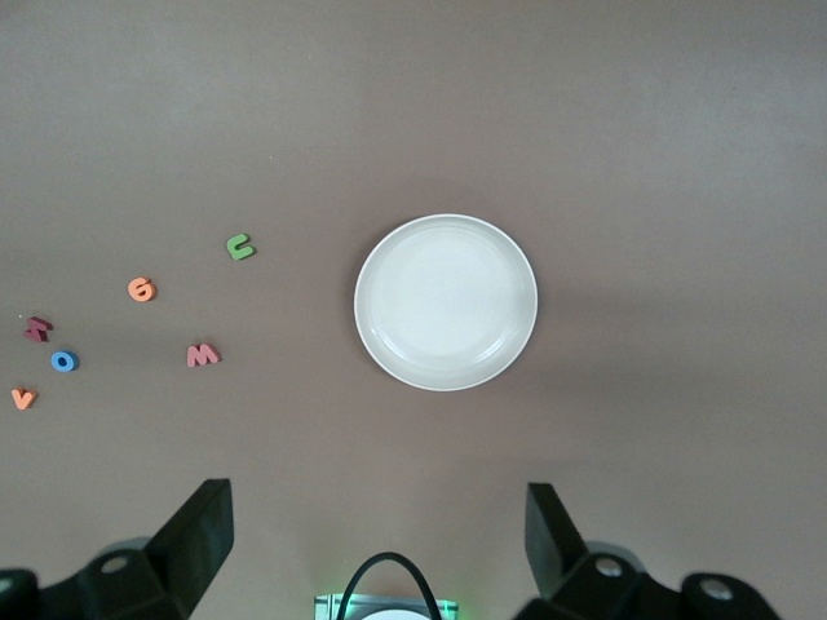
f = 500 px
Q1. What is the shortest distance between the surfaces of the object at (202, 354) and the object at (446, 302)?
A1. 0.17 meters

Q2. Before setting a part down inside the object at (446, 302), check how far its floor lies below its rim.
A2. 0.02 meters

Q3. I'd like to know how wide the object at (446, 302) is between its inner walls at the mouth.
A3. 0.19 meters

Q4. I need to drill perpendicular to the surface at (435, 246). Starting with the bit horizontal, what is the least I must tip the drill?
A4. 85°

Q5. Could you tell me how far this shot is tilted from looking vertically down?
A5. 16°

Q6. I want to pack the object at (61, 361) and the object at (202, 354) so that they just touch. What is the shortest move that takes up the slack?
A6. 0.12 meters

